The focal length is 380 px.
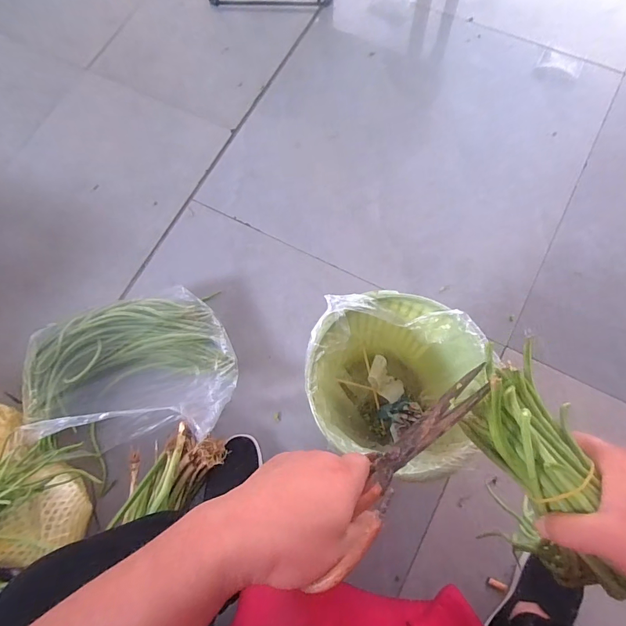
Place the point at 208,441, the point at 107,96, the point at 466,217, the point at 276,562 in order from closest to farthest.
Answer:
the point at 276,562 < the point at 208,441 < the point at 466,217 < the point at 107,96

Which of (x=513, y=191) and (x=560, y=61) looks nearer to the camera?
(x=513, y=191)

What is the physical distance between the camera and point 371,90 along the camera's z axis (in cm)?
100.8

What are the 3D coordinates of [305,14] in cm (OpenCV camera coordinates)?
(-1.9, -82.6, 113.5)

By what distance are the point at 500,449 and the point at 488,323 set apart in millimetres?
557

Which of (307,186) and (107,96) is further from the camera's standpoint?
(107,96)

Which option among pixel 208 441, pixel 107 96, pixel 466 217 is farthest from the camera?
pixel 107 96

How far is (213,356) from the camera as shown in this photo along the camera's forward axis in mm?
751

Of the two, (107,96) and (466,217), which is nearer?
(466,217)

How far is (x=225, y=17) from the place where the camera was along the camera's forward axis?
3.609 feet

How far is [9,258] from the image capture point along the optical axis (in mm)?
947

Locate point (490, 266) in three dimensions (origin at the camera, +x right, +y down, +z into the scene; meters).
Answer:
(0.389, -0.098, 0.842)

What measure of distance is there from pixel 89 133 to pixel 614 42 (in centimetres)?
137.1

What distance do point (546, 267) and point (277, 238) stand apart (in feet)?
1.950

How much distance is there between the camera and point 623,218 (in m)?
0.872

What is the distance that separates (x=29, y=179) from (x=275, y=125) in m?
0.603

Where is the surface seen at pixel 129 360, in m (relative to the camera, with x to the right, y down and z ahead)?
(-0.354, 0.095, 0.750)

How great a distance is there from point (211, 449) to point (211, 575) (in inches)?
20.38

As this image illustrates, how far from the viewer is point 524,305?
816 mm

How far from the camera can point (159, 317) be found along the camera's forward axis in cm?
75.9

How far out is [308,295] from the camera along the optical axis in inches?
33.15

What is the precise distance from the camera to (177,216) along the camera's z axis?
942mm

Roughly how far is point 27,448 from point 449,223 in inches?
36.68
